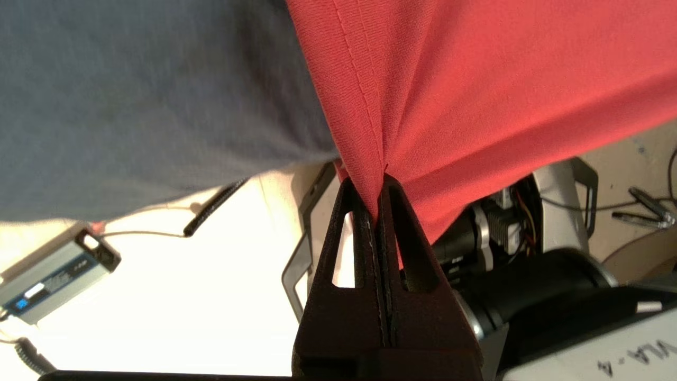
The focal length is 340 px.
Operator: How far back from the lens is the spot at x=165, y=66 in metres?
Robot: 0.119
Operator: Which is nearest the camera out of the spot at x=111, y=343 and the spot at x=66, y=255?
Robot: spot at x=66, y=255
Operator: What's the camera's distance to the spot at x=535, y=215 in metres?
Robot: 0.615
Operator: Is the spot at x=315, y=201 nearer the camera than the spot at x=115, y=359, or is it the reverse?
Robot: spot at x=315, y=201
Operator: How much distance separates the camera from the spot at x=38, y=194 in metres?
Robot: 0.153
